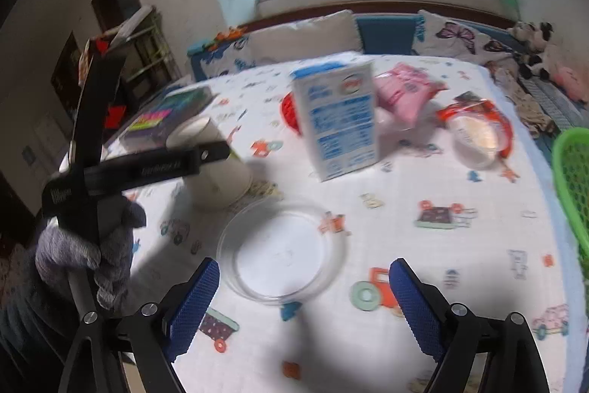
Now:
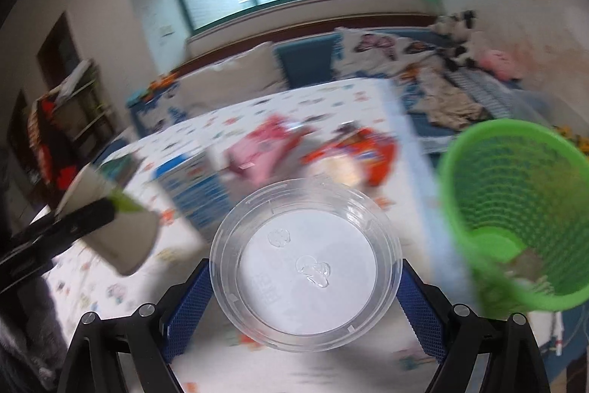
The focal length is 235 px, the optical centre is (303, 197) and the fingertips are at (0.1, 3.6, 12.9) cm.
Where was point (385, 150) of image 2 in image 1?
[506, 127]
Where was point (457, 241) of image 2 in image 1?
[570, 223]
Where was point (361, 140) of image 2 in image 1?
[486, 111]
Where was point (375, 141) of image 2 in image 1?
[499, 116]
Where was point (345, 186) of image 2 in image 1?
[486, 148]
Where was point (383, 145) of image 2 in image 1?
[504, 121]
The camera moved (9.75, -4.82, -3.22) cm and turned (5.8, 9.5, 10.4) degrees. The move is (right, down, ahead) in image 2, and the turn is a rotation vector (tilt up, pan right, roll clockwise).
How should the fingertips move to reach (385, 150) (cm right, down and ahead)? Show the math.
Same point in image 1: (506, 127)
Lens distortion: too large to triangulate
Depth by eye ≈ 28.2 cm
Right of the camera ≈ 10.4 cm
Down from the camera ≈ -5.9 cm
Offset = (right, down, depth) − fingertips = (10.4, -5.9, 28.2) − (0.1, 3.6, 12.9) = (10.3, -9.5, 15.3) cm
Between the fingers? no
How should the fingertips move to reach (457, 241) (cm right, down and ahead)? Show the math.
Same point in image 1: (570, 223)
Lens distortion: too large to triangulate
Depth by eye ≈ 17.5 cm
Right of the camera ≈ 13.8 cm
Down from the camera ≈ 4.0 cm
Offset = (right, down, depth) − fingertips = (13.8, 4.0, 17.5) − (0.1, 3.6, 12.9) = (13.7, 0.4, 4.6) cm
Between the fingers? no
